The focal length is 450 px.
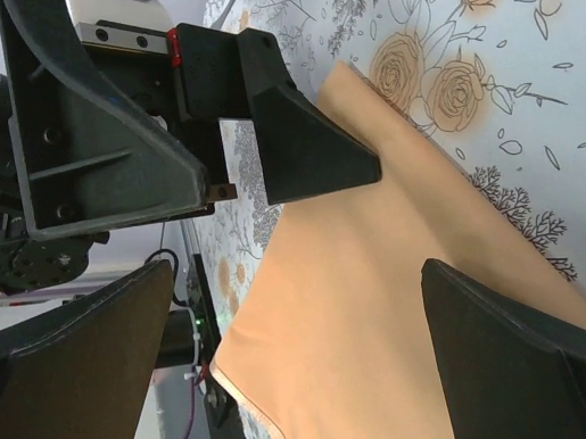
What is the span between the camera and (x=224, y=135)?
1.451 ft

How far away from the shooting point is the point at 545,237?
0.133 meters

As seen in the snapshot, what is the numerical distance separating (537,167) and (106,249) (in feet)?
2.606

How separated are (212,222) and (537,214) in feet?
1.292

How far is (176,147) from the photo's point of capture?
13.7cm

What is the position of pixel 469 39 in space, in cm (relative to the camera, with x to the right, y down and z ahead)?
(6.4, -6.5, 15.9)

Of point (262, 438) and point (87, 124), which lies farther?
point (262, 438)

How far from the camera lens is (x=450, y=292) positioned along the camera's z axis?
0.398 feet

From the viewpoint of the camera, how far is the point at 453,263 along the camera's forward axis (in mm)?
165

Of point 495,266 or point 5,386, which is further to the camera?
point 495,266

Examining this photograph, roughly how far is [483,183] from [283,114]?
4.36 inches

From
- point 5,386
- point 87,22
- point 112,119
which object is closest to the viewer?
point 5,386

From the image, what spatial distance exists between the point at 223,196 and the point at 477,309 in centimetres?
16.7

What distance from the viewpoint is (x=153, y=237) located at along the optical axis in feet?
2.698

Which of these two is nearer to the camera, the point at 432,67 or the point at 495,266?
the point at 495,266

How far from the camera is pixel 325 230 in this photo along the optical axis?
24.6 centimetres

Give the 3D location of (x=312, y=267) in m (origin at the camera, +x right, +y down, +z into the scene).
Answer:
(0.011, 0.028, 0.260)

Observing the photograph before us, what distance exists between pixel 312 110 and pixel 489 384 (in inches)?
6.15

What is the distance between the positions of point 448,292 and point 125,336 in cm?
8.5

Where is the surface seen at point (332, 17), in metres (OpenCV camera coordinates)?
(0.022, -0.113, 0.247)

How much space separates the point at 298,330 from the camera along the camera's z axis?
0.933ft

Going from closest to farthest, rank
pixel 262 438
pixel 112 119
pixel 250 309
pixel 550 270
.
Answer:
pixel 550 270
pixel 112 119
pixel 250 309
pixel 262 438

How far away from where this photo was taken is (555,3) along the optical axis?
0.423 feet
